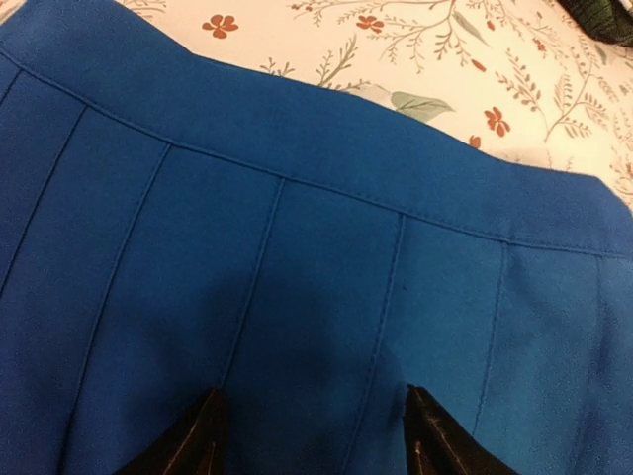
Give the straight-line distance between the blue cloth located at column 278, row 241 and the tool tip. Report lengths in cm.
5.2
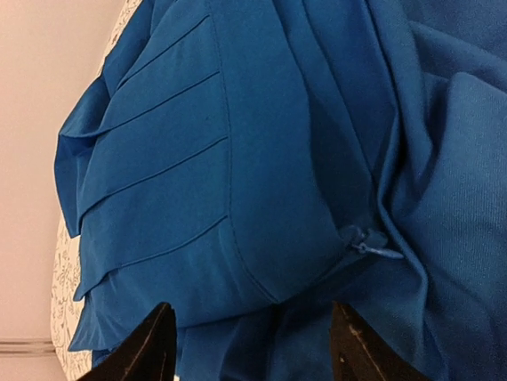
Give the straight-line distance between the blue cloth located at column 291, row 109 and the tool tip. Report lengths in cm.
8.3
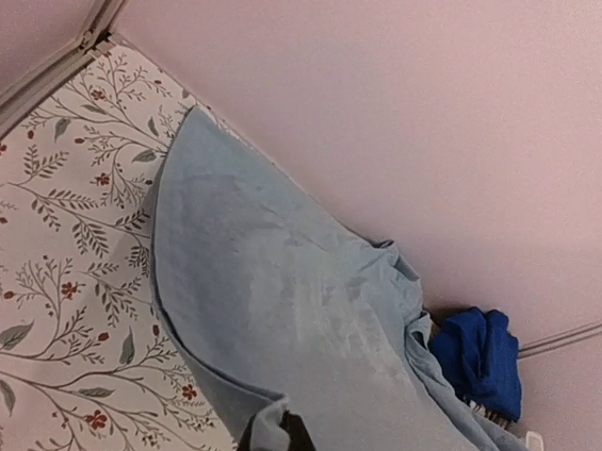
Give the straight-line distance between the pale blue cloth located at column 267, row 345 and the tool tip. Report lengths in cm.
26.7
